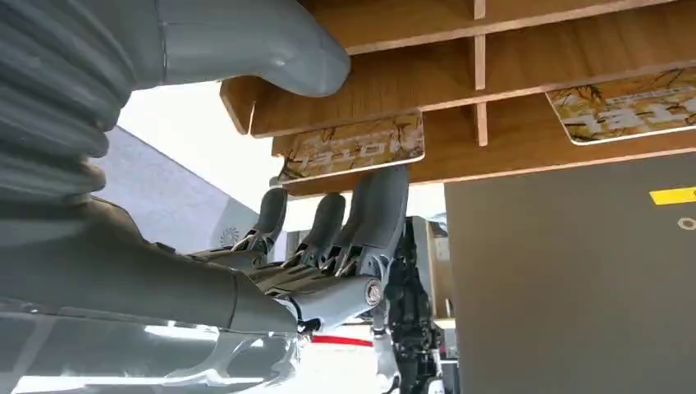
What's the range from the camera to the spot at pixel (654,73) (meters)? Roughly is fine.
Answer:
0.12 meters
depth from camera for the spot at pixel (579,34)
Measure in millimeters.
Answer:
132 millimeters
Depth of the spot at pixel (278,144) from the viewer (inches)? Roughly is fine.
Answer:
7 inches
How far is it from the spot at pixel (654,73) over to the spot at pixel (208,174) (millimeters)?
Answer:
425 millimeters
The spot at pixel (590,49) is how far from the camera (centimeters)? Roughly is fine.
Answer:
13 centimeters
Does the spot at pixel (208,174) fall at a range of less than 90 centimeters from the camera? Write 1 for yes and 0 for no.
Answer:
1
